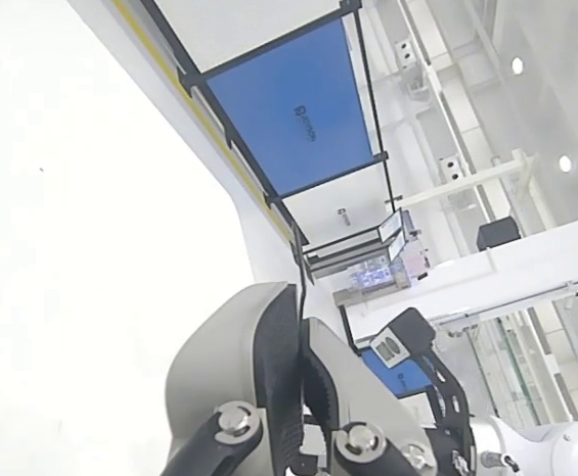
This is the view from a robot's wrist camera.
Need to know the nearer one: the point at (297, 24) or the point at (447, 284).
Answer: point at (297, 24)
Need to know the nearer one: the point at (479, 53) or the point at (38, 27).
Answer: point at (38, 27)
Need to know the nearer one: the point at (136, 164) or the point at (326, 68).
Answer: point at (136, 164)
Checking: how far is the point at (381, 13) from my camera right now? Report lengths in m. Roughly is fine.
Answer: 5.2
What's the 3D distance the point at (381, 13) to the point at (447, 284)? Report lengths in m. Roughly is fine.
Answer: 3.2
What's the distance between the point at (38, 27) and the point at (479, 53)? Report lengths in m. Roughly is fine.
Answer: 5.6
